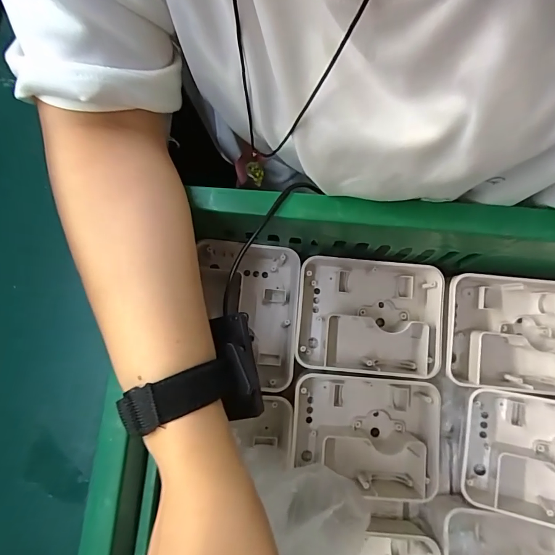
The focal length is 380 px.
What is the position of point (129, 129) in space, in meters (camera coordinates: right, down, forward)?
(-0.091, -0.091, 0.231)

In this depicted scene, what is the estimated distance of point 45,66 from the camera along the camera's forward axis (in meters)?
0.20

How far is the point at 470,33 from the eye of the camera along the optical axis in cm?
14.5

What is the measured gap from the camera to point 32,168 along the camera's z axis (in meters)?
0.42

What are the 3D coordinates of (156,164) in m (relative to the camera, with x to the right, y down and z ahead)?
(-0.077, -0.072, 0.239)

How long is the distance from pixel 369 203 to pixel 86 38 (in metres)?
0.20

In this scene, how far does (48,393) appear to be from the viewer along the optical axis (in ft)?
1.39

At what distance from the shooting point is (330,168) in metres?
0.23

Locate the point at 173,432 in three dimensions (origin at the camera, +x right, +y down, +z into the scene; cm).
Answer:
(-5.4, 8.1, 19.6)

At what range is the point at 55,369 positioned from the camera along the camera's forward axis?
0.44 m

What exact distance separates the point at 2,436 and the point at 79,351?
118mm

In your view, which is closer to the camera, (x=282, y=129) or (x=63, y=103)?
(x=63, y=103)

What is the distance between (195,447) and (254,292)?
7.52 inches

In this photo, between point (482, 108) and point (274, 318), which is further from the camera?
point (274, 318)

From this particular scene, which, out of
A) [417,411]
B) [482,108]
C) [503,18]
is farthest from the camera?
[417,411]

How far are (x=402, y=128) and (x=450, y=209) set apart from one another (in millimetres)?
105

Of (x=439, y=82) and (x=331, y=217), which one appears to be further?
(x=331, y=217)

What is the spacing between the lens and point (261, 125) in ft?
0.79

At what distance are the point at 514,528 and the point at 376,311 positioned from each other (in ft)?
0.77

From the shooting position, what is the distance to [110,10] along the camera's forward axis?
18.5 centimetres

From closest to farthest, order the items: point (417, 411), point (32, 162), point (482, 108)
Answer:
point (482, 108) → point (417, 411) → point (32, 162)

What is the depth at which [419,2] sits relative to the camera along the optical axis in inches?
5.68

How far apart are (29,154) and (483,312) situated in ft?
1.65
